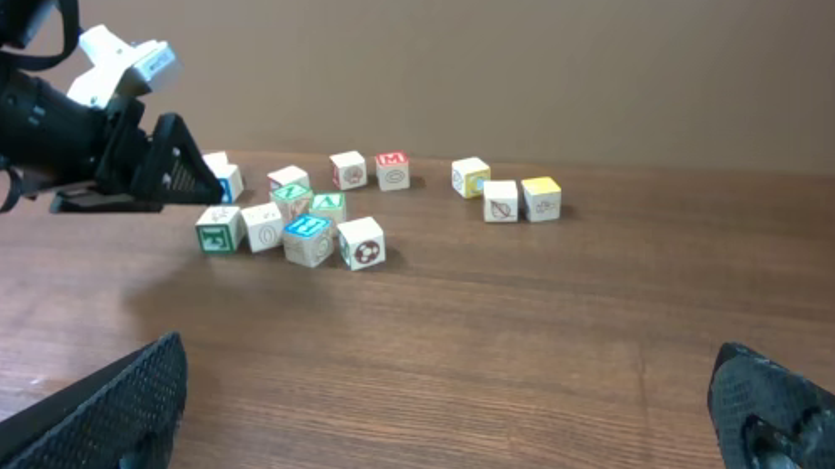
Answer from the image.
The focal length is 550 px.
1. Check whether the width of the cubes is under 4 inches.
yes
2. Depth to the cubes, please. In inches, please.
approximately 17.6 inches
